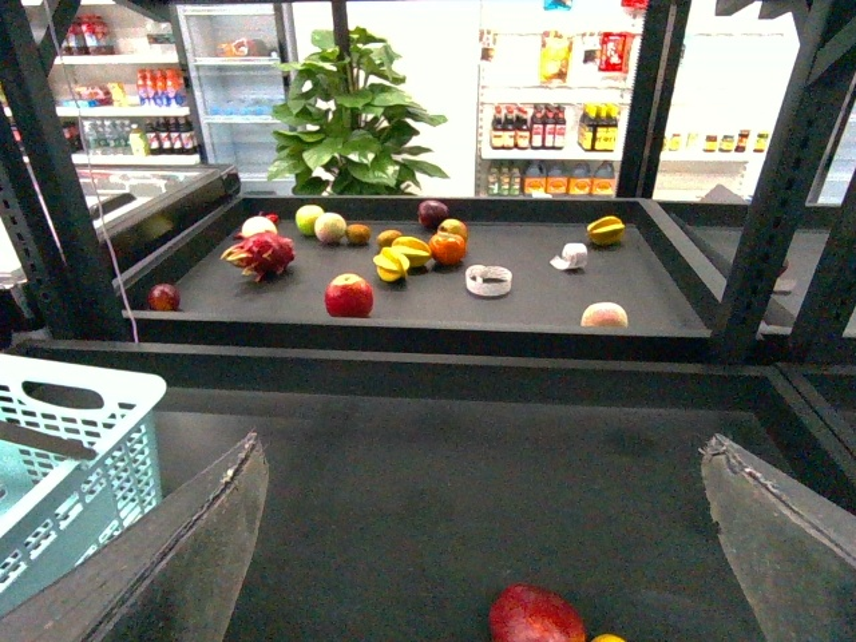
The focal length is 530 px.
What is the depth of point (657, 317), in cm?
102.2
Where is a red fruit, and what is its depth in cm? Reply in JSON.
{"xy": [527, 614], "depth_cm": 47.4}
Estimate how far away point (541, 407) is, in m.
0.799
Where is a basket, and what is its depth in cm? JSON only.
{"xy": [58, 527], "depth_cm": 45.5}
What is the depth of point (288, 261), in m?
1.238
